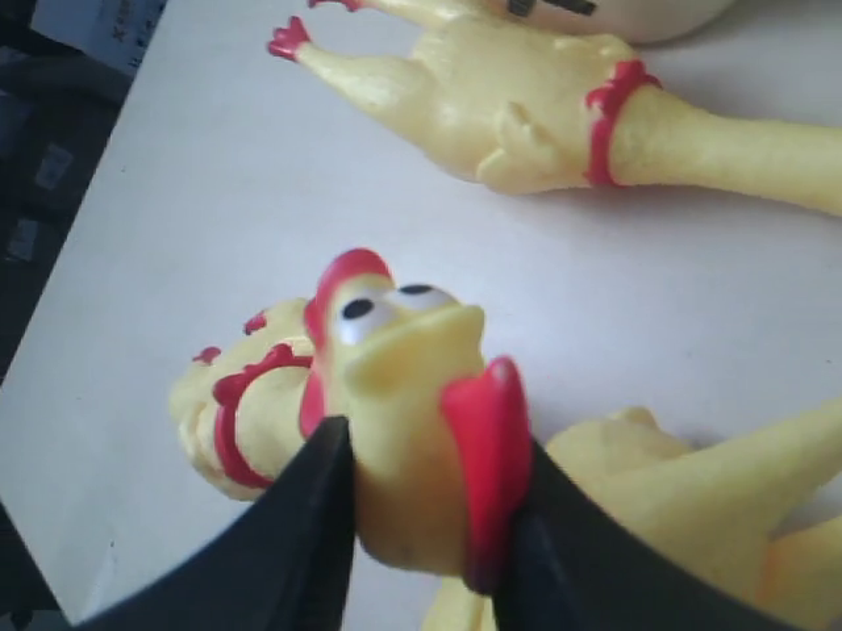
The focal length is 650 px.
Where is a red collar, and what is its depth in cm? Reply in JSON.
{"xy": [609, 97], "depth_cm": 24.7}
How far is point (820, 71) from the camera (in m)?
0.258
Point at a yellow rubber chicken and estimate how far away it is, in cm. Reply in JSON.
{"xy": [521, 108], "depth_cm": 26.2}
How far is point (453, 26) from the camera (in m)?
0.300
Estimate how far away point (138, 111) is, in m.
0.740
